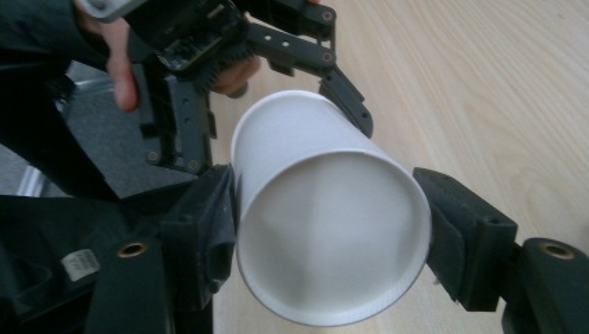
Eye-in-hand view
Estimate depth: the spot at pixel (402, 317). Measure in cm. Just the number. 19.8
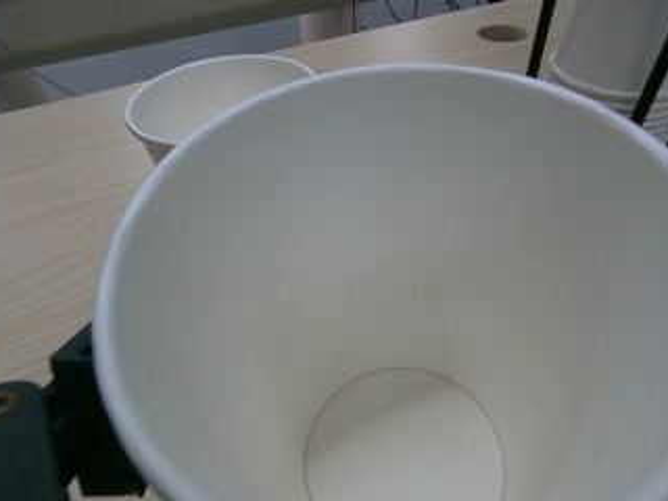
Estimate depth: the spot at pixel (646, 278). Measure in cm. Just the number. 7.3
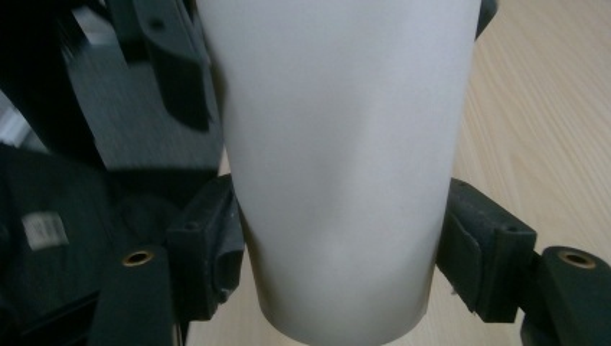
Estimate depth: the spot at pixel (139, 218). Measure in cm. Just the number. 32.7
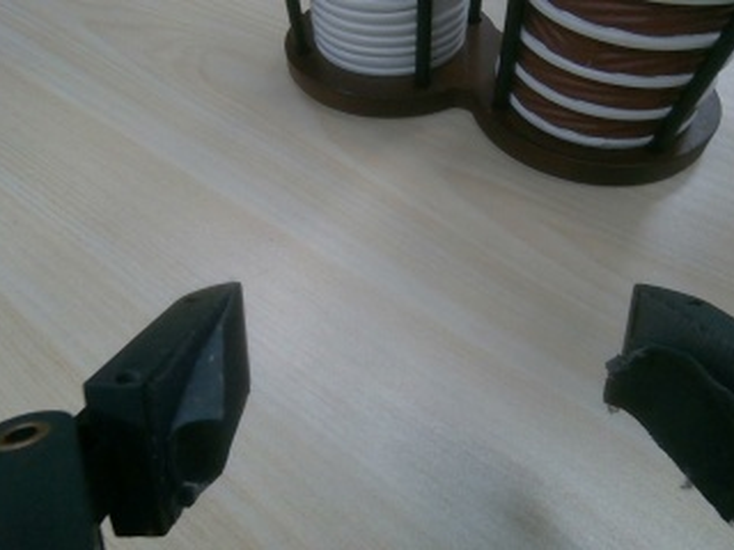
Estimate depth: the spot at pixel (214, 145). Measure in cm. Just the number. 23.0
